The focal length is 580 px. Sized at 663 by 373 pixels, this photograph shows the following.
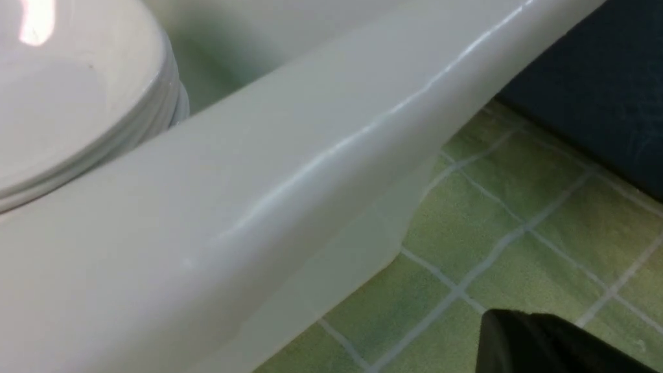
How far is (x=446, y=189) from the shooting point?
0.28m

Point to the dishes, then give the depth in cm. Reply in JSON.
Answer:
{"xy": [12, 113], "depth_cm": 25.0}

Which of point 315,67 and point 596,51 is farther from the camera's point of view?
point 596,51

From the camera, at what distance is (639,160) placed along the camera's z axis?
0.860 feet

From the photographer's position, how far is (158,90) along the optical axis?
221 millimetres

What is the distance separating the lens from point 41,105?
25.2cm

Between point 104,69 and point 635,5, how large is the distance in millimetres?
293

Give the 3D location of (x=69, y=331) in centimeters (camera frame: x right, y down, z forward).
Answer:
(-4.1, 2.3, 9.0)

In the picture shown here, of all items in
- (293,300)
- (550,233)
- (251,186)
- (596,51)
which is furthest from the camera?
(596,51)

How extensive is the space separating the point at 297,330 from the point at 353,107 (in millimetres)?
139

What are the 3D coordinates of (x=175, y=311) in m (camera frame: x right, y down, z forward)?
(-0.026, 0.021, 0.097)

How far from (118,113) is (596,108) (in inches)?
8.87

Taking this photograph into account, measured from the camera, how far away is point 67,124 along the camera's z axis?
24.4 centimetres

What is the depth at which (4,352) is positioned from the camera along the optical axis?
0.287 feet

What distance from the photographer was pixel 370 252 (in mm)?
249

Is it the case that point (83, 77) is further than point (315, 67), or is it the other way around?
point (83, 77)

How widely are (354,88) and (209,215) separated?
41mm

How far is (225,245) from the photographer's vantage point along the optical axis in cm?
10.7
